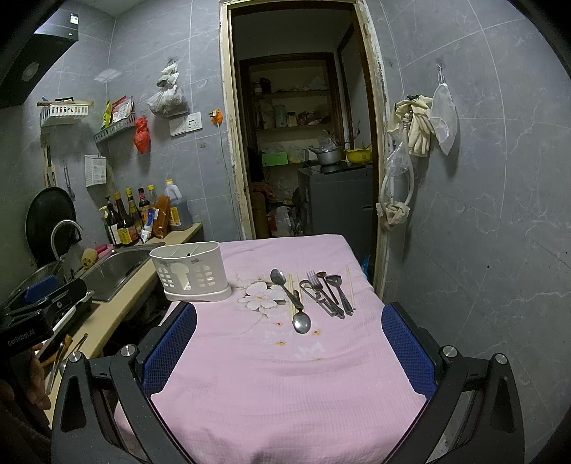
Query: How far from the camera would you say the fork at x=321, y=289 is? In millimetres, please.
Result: Close to 488 mm.
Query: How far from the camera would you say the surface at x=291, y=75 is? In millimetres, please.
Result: Close to 1824 mm.
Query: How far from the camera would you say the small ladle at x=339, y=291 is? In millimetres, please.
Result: Close to 469 mm.
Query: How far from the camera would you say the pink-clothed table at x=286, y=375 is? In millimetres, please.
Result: Close to 288 mm.
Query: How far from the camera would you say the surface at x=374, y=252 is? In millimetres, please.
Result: Close to 1222 mm.
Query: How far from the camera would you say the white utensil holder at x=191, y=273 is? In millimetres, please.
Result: Close to 451 mm.
